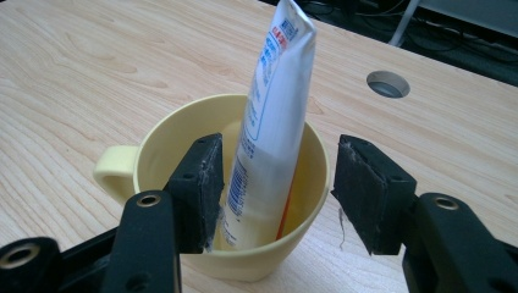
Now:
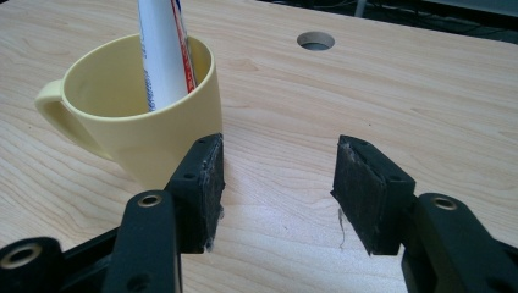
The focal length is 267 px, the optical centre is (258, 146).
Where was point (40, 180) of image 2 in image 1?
[76, 223]
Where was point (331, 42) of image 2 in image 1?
[405, 87]
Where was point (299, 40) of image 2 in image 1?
[368, 80]
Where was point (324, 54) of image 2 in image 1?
[398, 103]
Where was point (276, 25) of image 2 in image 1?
[343, 56]
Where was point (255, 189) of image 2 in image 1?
[323, 280]
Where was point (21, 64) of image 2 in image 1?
[62, 65]
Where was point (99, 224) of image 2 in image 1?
out of view
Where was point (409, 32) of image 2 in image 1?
[496, 88]
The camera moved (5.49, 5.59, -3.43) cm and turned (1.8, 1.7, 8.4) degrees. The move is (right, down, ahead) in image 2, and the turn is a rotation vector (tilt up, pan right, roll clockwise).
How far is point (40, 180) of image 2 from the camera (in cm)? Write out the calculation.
Same point in image 1: (76, 223)
Lens distortion: small
Without the rotation = (76, 223) rotated by (-1.8, -1.7, -8.4) degrees = (76, 261)
Shift in y = 261 − 180 = 81 px
Pixels from centre = 261 − 146 = 115 px
Depth = (focal length × move down − pixels from centre × move ahead) / shift = (267 × 5.59 − 115 × (-3.43)) / 81 = (1492.53 − (-394.45)) / 81 = 1886.98 / 81 = 23.3 cm
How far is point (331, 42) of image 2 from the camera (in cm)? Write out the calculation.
Same point in image 1: (405, 87)
Lens distortion: small
Without the rotation = (405, 87) rotated by (-1.8, -1.7, -8.4) degrees = (385, 77)
Shift in x = 385 − 331 = 54 px
Pixels from centre = 385 − 258 = 127 px
Depth = (focal length × move right − pixels from centre × move ahead) / shift = (267 × 5.49 − 127 × (-3.43)) / 54 = (1465.83 − (-435.61)) / 54 = 1901.44 / 54 = 35.2 cm
